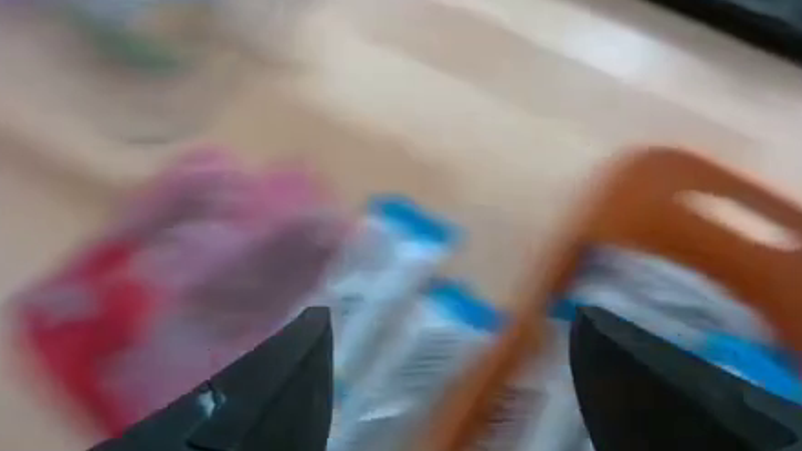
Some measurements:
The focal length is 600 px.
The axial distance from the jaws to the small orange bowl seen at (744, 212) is 0.104 m.
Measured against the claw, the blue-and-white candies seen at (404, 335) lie left.
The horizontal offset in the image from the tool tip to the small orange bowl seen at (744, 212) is 0.107 m right.
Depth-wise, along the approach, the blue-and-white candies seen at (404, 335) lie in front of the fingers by 0.103 m.
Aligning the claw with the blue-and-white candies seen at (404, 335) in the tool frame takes 0.014 m left and 0.059 m down.
